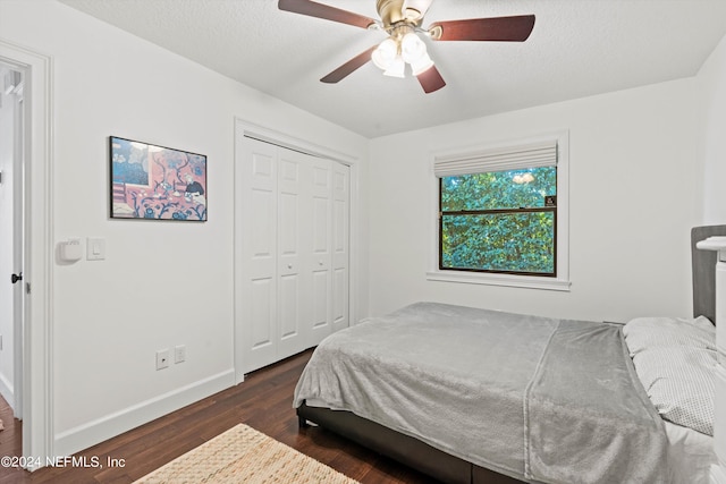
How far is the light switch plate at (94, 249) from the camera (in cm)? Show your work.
Edge pixels: (95, 237), (95, 260)
Actual size ≈ 13.3 cm
Apparent size = 260 − 237 = 23 px
Focal length ≈ 340 px
Distance = focal length × actual size / apparent size = 340 × 13.3 / 23 = 196.6 cm
